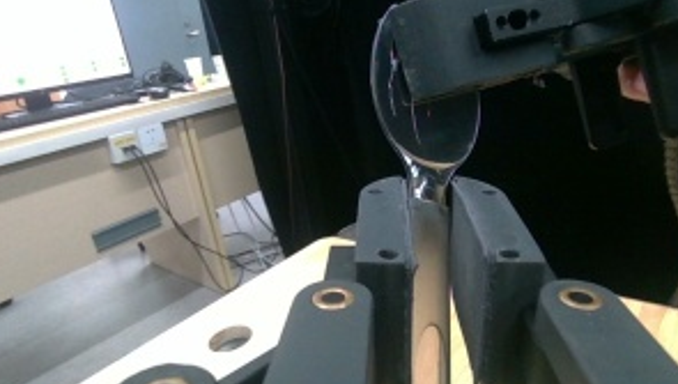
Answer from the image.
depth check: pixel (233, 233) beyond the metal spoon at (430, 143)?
yes
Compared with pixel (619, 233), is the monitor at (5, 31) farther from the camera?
yes
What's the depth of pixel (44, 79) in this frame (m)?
1.717
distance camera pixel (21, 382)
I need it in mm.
1517
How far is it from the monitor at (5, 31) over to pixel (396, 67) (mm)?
1895
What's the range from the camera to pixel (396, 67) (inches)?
4.4
